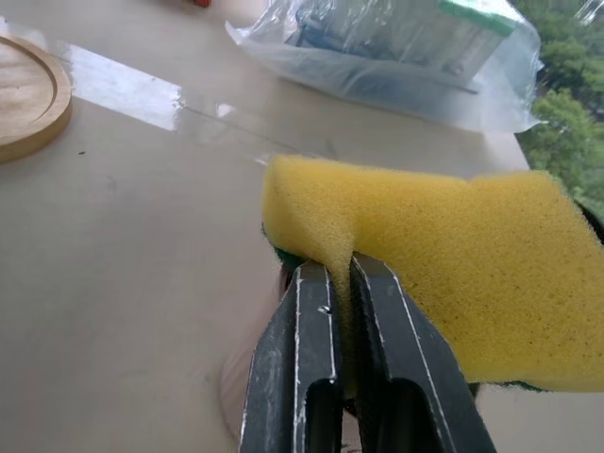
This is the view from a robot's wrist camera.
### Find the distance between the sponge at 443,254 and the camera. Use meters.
0.106 meters

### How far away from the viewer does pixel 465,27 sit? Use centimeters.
37.8 centimeters

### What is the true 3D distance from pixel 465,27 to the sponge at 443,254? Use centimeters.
36.8 centimeters

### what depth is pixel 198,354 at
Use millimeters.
179 millimeters

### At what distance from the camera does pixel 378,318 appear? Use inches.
2.6 inches

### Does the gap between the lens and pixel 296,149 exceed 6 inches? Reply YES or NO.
YES

